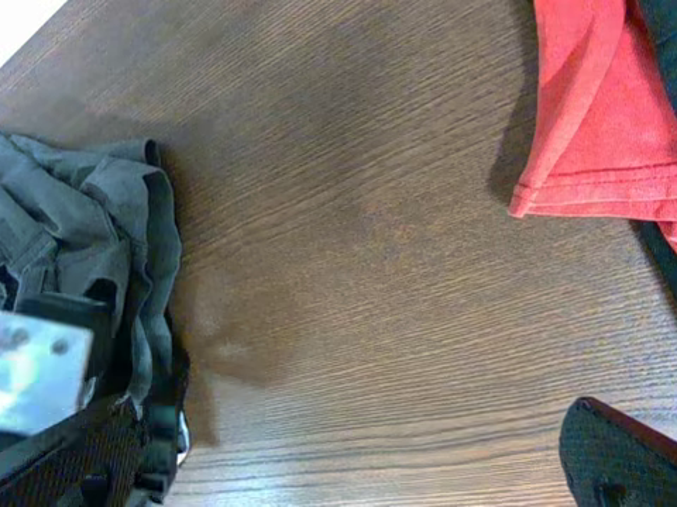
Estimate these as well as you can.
Operator: Range to point x=337, y=195?
Robot: Somewhere near 288 mm.
Operator: For this image, determine the depth of point x=450, y=190.
Robot: Roughly 255 mm from the viewpoint.
Operator: Is point x=552, y=447 more in the foreground than point x=50, y=161?
Robot: Yes.
Operator: What is the true 3D distance from point x=337, y=195 to point x=450, y=190?
Robot: About 71 mm apart.
Operator: Please identify which of point x=649, y=28 and point x=206, y=226 is nearest the camera.
Robot: That would be point x=649, y=28.
Operator: Checking: how far is point x=206, y=226 from point x=649, y=28?
Robot: It comes to 282 mm.
Operator: How far into the scene is point x=239, y=45, counting from the camera?
Robot: It's roughly 311 mm from the lens.
